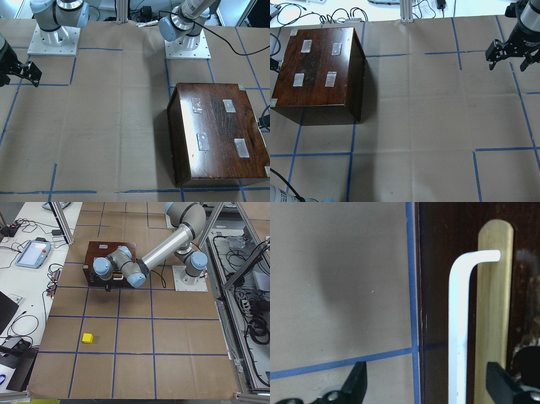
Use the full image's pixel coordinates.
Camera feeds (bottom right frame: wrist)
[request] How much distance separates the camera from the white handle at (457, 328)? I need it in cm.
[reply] The white handle at (457, 328) sits about 12.9 cm away.
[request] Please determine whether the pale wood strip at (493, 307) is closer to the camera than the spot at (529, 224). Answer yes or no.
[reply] No.
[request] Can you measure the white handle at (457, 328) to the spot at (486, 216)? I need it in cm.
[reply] Approximately 8.6 cm.
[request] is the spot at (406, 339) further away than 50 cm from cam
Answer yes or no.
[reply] No.
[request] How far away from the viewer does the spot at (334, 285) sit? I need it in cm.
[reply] Close to 26.0 cm.
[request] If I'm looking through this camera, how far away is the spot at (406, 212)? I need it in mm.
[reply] Roughly 274 mm from the viewpoint.
